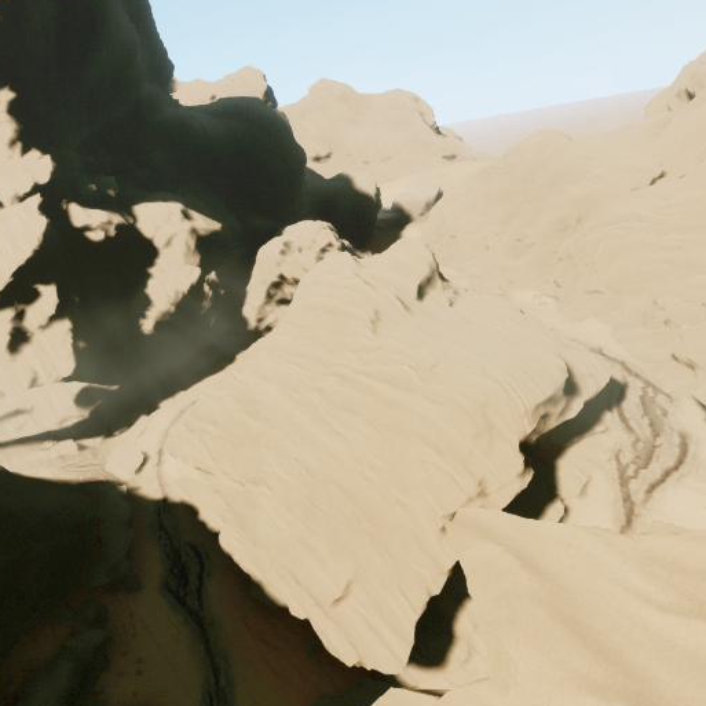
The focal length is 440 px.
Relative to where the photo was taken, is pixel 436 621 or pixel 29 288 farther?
pixel 29 288

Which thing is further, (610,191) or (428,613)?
(610,191)

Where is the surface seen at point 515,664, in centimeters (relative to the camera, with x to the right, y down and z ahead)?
(221, 429, 615)

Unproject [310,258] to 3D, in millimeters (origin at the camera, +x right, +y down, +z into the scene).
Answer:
(-5201, -11085, 51699)

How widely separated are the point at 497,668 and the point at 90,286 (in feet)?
154

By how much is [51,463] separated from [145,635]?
65.7ft

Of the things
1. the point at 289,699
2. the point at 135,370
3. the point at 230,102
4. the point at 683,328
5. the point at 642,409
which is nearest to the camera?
the point at 289,699

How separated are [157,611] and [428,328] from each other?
87.4 feet

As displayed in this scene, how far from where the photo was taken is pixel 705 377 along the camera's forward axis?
3324 centimetres

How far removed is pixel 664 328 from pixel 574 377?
45.3 feet

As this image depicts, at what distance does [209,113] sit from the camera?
221ft

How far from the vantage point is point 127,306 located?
149 ft

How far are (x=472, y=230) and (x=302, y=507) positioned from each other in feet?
165

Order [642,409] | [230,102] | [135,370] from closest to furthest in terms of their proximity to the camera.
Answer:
[642,409]
[135,370]
[230,102]

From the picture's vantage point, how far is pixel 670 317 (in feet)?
122

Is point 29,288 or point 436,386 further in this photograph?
point 29,288

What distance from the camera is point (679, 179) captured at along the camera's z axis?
44.2 m

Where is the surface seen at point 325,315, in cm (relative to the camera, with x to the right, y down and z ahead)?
(-230, -289, 3463)

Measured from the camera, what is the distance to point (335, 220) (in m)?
78.1

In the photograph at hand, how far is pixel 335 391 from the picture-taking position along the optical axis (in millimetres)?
29445

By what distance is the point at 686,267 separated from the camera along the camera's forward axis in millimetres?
39180

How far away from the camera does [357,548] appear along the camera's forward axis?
2412 centimetres

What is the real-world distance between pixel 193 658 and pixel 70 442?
2393cm
